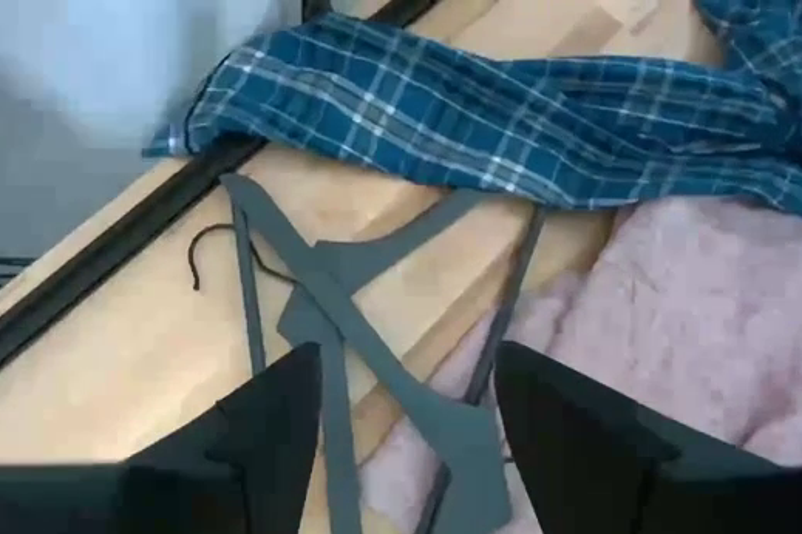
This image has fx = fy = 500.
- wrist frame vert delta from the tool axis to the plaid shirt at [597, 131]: up: 0.03 meters
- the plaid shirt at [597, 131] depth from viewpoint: 0.38 meters
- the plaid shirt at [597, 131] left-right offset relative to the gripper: right: 0.17 meters
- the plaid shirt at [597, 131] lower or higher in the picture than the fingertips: higher
